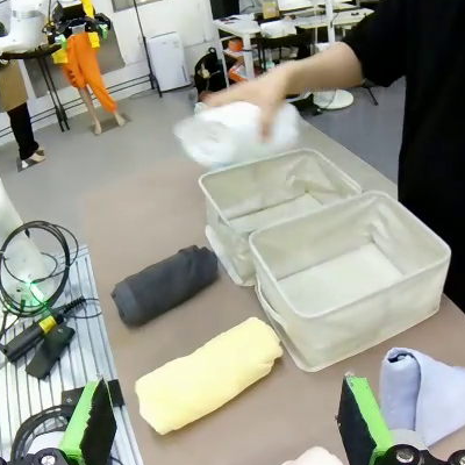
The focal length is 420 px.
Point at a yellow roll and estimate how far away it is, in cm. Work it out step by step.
Pixel: (192, 385)
Endpoints: (140, 413), (278, 339)
Size in the image = √((278 - 140)² + (413 - 339)²) = 157 px
Actual size ≈ 23.7 cm
Depth = focal length × actual size / size in the image = 420 × 23.7 / 157 = 63.4 cm
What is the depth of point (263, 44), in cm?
288.5
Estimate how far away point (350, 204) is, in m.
0.753
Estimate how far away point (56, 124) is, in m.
4.056
